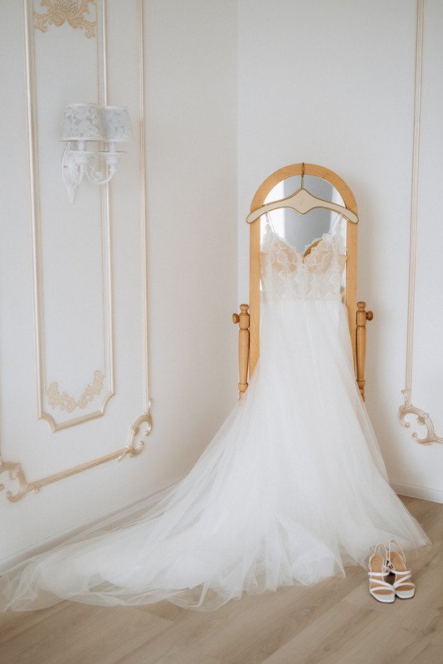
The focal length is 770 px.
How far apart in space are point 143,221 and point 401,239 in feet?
4.18

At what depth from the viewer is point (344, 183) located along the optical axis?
363cm

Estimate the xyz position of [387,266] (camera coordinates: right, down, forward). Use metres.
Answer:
(0.84, -0.33, 3.86)

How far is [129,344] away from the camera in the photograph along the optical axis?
11.7 ft

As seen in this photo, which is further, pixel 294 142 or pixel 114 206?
pixel 294 142

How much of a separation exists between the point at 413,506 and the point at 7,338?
2.14m

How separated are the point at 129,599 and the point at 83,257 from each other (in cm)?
140

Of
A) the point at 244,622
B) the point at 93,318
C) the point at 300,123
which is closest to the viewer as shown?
the point at 244,622

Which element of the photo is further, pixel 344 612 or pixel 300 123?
pixel 300 123

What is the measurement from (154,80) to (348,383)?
168 centimetres

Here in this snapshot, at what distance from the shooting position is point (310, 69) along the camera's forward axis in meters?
3.95

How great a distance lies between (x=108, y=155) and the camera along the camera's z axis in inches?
126

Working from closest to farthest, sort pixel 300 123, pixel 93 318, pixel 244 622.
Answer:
pixel 244 622
pixel 93 318
pixel 300 123

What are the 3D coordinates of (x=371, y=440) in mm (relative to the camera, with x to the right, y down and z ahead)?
(694, 502, 3551)

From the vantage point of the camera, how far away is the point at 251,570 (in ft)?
9.95

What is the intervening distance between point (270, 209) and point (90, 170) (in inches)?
35.3

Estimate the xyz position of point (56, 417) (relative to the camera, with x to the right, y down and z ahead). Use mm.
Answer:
(-692, 357, 3221)

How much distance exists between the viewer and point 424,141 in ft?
12.0

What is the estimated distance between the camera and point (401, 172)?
376 centimetres

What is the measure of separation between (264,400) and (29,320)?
1.10 metres

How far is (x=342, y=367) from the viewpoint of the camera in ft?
11.6

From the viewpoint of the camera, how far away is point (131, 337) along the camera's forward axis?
3.59 m

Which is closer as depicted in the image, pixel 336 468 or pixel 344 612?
pixel 344 612
